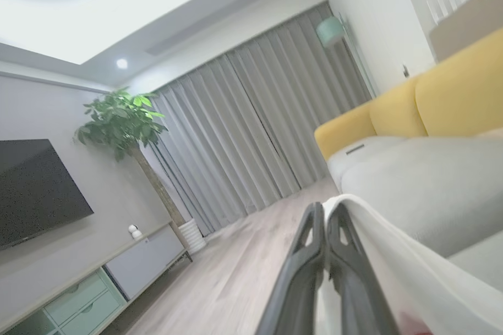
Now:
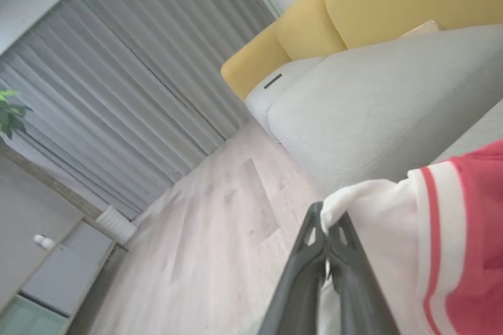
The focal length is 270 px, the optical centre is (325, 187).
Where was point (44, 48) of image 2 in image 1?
[192, 89]
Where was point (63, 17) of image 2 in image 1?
[212, 70]
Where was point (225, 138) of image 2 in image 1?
[301, 187]
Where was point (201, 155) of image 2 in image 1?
[277, 196]
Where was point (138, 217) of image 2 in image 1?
[210, 235]
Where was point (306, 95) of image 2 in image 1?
[379, 167]
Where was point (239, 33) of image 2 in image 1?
[338, 105]
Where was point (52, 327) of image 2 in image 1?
[112, 304]
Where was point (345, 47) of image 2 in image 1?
[426, 133]
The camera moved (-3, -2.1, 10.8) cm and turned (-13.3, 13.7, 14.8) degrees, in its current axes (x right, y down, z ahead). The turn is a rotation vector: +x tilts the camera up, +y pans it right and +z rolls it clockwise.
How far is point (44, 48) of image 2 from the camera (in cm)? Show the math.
In image 1: (192, 89)
Lens distortion: too large to triangulate
Depth by eye: about 252.9 cm
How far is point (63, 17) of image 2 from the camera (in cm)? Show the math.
In image 1: (212, 70)
Lens distortion: too large to triangulate
Depth by eye: about 249.8 cm
